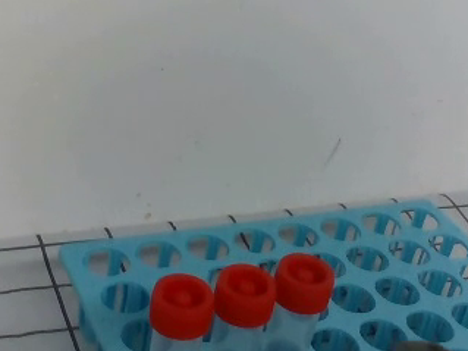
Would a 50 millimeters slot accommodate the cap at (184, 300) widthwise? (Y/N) Y
